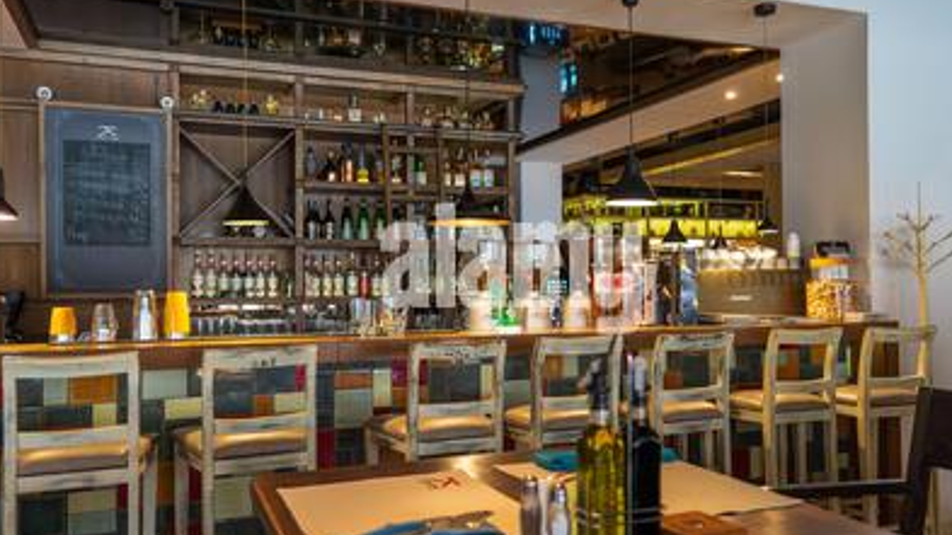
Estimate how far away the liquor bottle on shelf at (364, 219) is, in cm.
661.7
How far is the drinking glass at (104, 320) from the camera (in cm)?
375.8
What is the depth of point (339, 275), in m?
6.44
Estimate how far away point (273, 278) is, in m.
6.29
